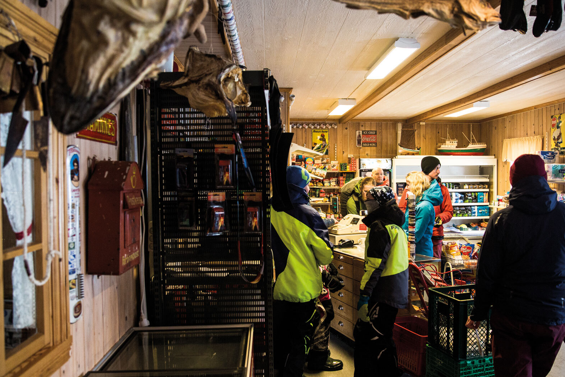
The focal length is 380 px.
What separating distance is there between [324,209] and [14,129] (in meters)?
7.61

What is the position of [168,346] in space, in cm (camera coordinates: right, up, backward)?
(-60, -84, -206)

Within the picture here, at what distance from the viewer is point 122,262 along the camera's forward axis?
1.66 m

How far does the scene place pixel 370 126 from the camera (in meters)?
8.61

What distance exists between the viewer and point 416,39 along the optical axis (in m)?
3.55

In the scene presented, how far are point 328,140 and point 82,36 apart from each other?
26.5ft

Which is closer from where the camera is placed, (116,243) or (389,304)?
(116,243)

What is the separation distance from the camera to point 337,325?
13.9ft

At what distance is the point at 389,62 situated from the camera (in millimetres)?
4028

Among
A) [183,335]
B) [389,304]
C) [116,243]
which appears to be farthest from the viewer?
[389,304]

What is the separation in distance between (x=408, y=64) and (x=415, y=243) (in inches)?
81.5

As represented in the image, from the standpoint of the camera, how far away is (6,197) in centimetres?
117

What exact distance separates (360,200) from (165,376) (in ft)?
15.1

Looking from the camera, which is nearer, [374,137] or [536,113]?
[536,113]

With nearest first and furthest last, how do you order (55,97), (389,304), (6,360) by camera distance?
1. (55,97)
2. (6,360)
3. (389,304)

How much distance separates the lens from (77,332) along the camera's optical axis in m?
1.56

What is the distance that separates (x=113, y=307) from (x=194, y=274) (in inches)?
19.6

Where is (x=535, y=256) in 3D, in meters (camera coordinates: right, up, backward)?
(1.51, -0.40, -2.20)

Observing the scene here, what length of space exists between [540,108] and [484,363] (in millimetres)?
5848

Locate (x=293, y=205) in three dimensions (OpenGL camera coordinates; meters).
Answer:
(0.09, -0.13, -2.87)

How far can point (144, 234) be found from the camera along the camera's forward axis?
2.24m

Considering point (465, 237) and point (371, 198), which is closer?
point (371, 198)

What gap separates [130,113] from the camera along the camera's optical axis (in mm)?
2081
